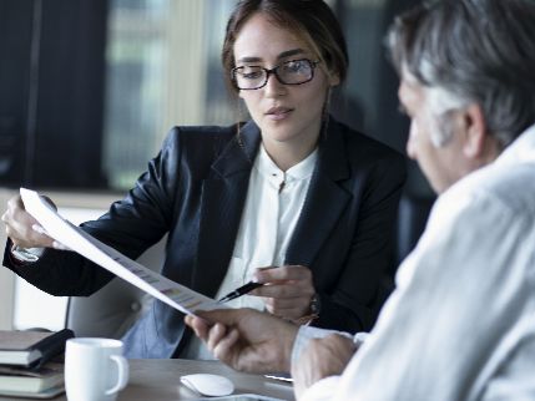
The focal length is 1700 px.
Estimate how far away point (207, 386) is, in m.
2.48
